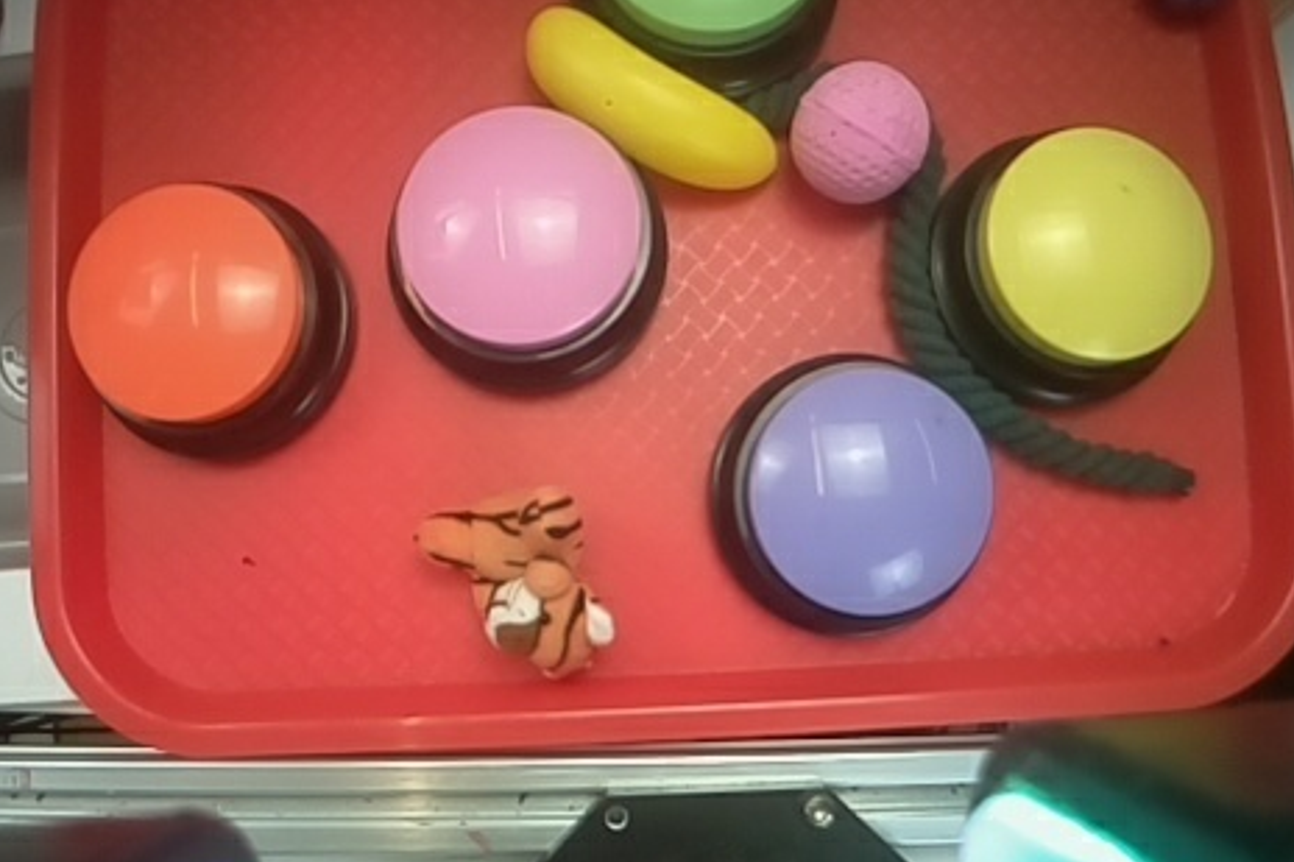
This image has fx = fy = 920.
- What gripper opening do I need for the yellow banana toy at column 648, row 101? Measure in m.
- 0.029 m.
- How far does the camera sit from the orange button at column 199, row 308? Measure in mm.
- 260 mm.
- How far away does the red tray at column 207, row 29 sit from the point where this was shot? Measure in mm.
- 301 mm.
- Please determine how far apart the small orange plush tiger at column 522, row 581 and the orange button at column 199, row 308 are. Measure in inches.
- 4.8 in.
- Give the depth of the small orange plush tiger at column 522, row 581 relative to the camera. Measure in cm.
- 26.5 cm.
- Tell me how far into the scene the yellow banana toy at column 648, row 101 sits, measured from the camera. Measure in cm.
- 27.3 cm.
